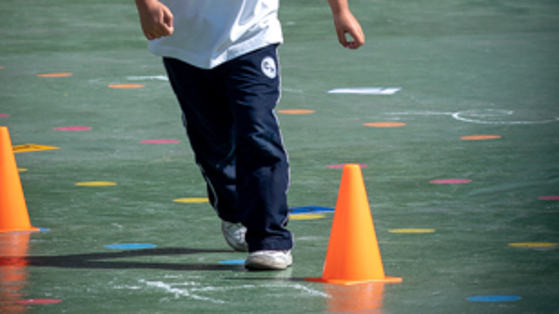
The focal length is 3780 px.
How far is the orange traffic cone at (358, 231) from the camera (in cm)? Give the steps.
Opposite edges: (355, 164), (355, 283)
Physical size ≈ 35.2 cm
Size in pixels = 283 - 164 = 119 px
Depth = focal length * physical size / size in pixels = 3780 * 35.2 / 119 = 1118.1 cm
